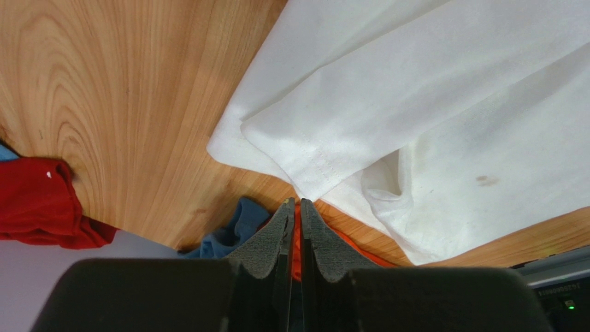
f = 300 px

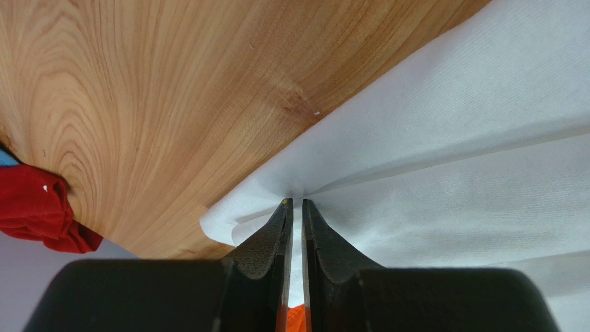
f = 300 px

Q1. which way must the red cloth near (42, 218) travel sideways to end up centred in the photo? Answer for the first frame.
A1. right

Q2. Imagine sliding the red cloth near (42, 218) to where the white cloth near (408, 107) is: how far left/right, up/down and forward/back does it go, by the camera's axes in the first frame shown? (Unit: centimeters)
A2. right by 31.6 centimeters, up by 8.1 centimeters and back by 14.6 centimeters

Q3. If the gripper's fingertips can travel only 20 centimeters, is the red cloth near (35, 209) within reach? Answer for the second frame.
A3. no

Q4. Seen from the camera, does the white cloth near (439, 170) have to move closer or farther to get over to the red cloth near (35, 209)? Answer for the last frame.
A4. farther

